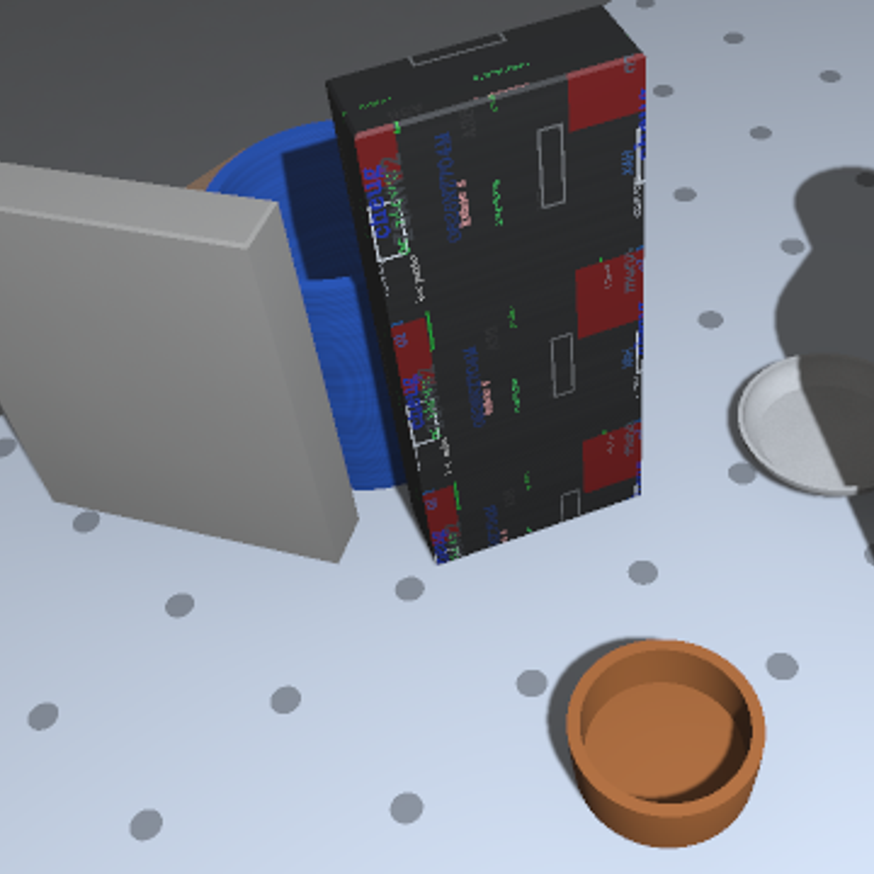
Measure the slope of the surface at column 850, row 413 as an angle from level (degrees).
0

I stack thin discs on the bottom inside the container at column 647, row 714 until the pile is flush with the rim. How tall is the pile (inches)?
0.6

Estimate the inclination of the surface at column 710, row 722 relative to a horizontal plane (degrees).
0

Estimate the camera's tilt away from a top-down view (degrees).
42

